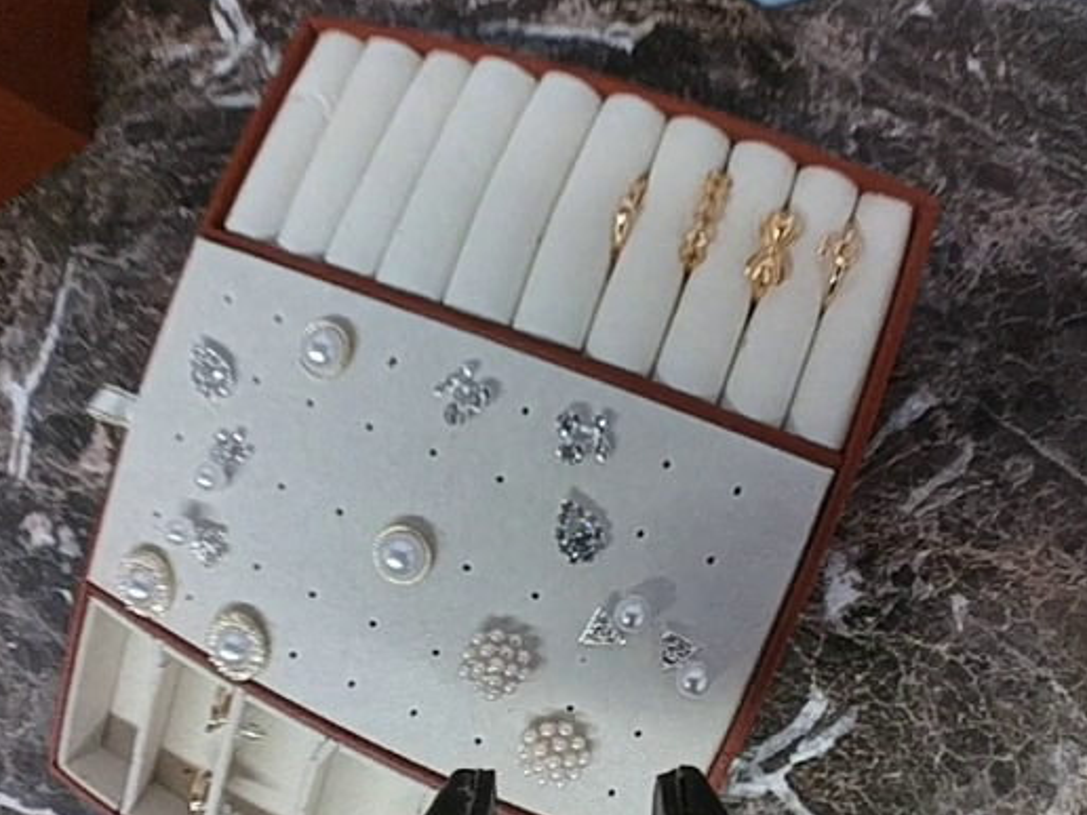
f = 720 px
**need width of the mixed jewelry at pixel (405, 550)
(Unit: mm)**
12mm

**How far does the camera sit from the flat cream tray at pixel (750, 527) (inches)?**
5.3in

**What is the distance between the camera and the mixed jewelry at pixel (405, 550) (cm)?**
13.7cm

